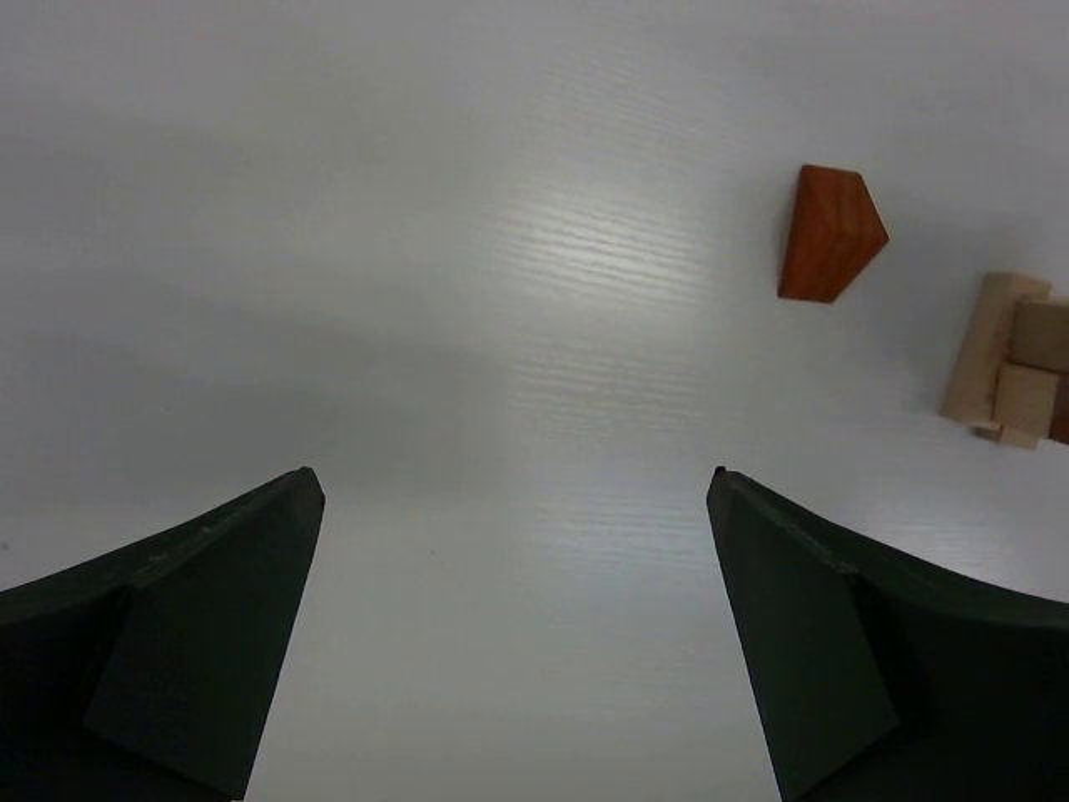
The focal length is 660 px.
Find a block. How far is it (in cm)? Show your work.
Pixel: (837, 226)
Opposite edges: (826, 302), (850, 172)
Apparent size = √((850 - 826)² + (302 - 172)²) = 132 px
True size ≈ 5.7 cm
Distance = focal length · true size / apparent size = 660 · 5.7 / 132 = 28.5 cm
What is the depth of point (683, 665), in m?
0.336
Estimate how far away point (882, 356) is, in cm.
31.5
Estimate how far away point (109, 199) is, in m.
0.236
